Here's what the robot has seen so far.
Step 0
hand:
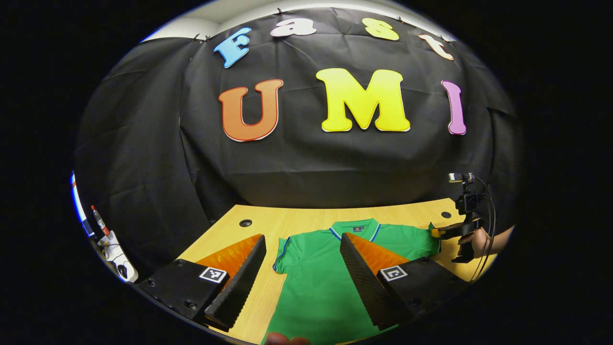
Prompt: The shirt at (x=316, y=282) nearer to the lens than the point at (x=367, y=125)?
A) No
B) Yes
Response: B

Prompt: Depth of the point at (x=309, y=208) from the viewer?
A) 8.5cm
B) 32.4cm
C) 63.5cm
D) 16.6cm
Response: C

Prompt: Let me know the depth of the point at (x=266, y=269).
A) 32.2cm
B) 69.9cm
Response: A

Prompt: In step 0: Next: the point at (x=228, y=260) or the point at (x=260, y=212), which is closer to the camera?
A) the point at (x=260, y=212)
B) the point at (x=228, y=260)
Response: B

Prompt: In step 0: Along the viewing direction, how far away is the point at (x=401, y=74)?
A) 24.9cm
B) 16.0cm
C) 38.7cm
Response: C

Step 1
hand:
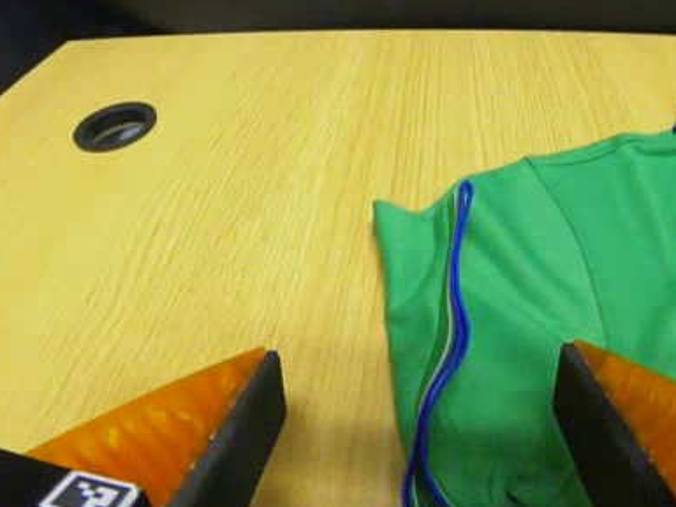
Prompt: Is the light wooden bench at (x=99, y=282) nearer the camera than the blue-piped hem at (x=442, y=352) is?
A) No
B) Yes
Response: A

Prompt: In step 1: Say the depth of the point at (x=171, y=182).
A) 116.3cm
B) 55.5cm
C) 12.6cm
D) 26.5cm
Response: D

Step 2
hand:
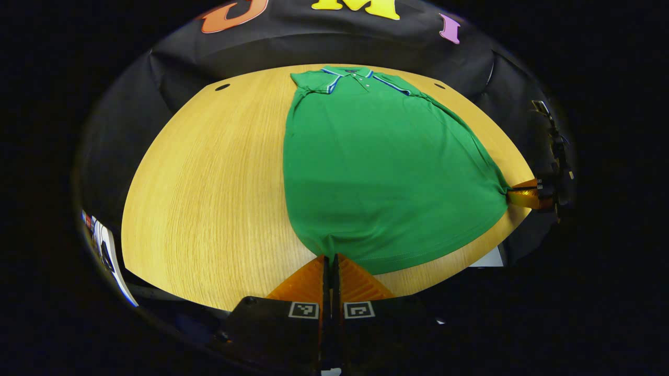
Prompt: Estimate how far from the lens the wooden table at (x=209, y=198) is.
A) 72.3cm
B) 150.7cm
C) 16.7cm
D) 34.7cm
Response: C

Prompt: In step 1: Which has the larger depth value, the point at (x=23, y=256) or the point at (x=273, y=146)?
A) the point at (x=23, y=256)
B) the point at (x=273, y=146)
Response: B

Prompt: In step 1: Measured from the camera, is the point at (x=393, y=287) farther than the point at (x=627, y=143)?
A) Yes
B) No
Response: B

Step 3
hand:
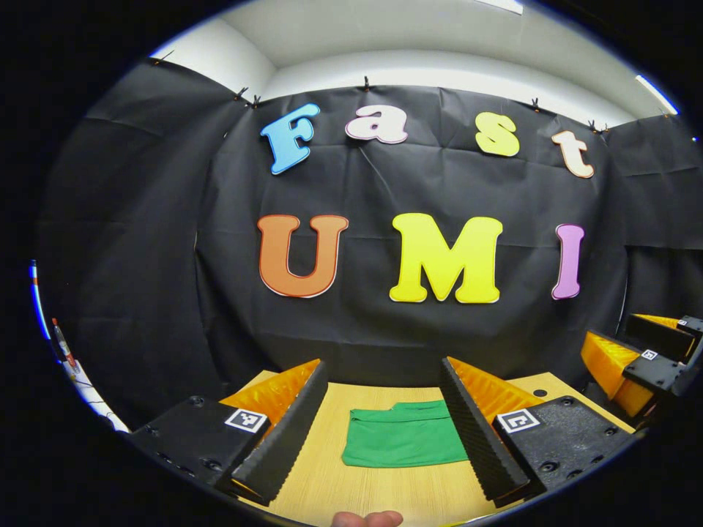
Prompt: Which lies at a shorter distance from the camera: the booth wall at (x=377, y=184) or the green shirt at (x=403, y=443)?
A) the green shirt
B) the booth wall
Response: A

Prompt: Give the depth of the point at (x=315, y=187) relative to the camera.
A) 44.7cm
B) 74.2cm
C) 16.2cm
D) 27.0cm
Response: B

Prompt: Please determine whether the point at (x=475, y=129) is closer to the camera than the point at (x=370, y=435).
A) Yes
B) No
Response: B

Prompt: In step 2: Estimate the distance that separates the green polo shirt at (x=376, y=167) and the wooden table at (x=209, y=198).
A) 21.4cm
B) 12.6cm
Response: A

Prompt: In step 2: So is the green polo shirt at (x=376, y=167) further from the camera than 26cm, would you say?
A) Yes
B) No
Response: B

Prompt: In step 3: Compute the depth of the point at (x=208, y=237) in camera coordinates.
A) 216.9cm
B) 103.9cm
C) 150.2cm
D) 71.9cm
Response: D

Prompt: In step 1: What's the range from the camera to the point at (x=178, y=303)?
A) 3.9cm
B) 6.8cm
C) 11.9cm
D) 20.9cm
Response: D

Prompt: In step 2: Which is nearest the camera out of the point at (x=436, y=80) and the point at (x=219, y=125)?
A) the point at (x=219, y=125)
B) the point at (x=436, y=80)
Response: A

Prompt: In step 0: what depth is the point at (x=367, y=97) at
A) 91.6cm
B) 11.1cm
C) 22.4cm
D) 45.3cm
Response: D

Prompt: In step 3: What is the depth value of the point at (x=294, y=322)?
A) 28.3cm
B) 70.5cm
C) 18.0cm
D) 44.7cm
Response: B

